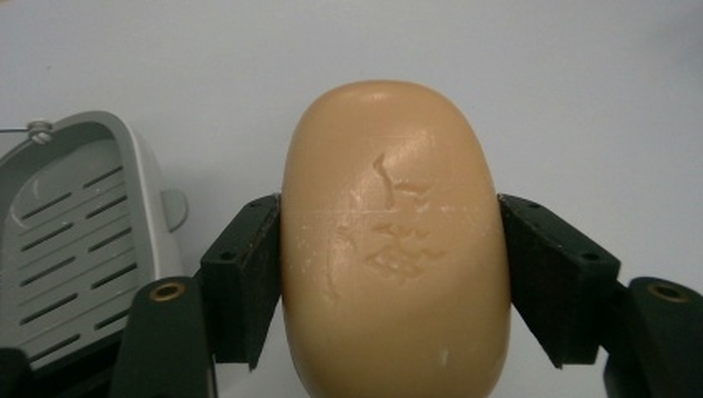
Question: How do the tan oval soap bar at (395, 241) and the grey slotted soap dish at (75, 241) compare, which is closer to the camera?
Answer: The tan oval soap bar.

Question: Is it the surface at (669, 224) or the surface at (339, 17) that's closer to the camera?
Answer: The surface at (669, 224).

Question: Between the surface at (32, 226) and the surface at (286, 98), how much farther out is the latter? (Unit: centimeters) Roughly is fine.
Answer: 8 centimetres.

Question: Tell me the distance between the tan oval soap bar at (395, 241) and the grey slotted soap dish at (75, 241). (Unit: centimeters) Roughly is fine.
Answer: 15 centimetres.

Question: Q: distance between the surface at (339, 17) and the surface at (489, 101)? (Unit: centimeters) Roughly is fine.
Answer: 14 centimetres.

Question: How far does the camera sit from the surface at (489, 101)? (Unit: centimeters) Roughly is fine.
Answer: 25 centimetres.

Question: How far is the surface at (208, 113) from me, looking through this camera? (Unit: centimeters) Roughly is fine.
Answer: 23 centimetres.

